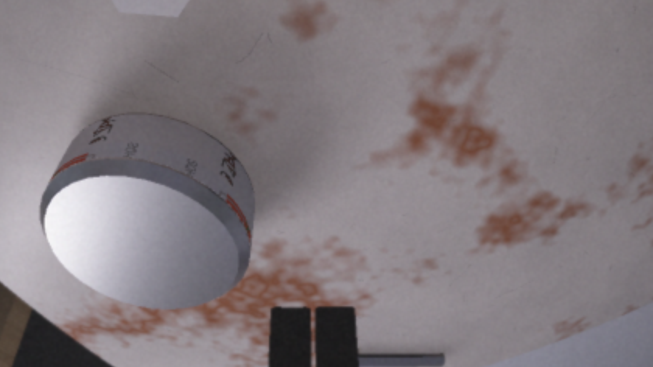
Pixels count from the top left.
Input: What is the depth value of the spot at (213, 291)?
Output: 19.5 cm
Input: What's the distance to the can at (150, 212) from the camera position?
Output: 16.4 cm
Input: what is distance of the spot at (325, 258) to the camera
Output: 23.7 cm
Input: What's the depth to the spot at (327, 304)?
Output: 26.3 cm
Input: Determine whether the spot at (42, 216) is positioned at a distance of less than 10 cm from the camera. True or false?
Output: false
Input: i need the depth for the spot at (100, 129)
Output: 16.7 cm
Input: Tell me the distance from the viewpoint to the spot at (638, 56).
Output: 16.7 cm
